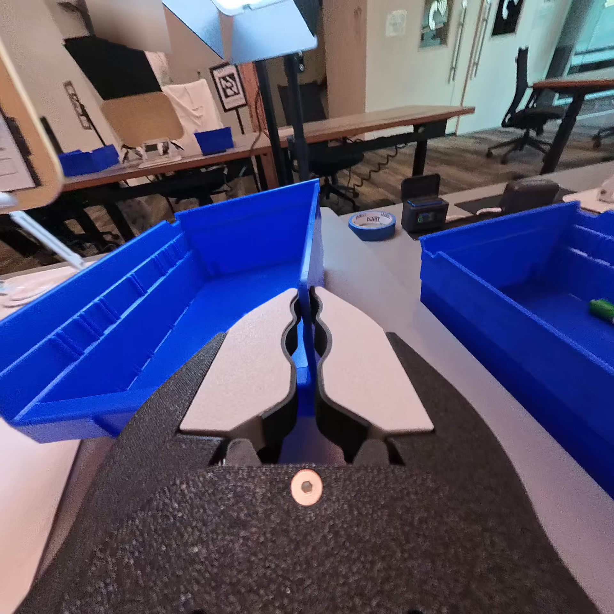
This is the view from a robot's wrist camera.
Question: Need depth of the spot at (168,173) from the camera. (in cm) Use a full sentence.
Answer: The spot at (168,173) lies at roughly 148.1 centimetres from the camera.

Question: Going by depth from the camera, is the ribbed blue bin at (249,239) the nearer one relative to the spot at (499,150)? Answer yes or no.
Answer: yes

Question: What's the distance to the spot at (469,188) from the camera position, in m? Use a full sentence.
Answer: The spot at (469,188) is at a depth of 2.614 metres.

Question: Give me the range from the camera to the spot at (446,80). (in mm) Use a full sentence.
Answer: From the lens, the spot at (446,80) is about 4009 millimetres away.

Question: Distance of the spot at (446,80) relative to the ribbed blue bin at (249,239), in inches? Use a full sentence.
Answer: Going straight from the ribbed blue bin at (249,239) to the spot at (446,80) covers 215.6 inches.

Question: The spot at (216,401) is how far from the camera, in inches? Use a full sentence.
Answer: The spot at (216,401) has a depth from the camera of 2.8 inches.

